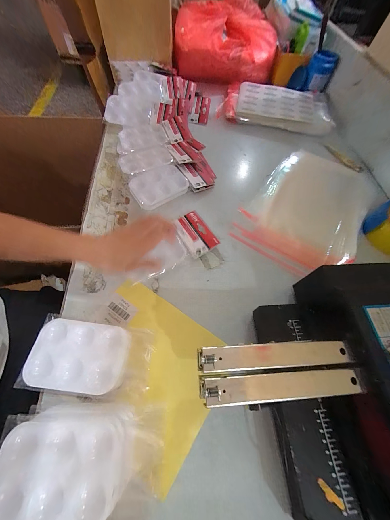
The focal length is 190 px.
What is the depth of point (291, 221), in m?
0.478
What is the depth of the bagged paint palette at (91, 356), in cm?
27.9
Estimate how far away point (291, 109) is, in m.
0.607
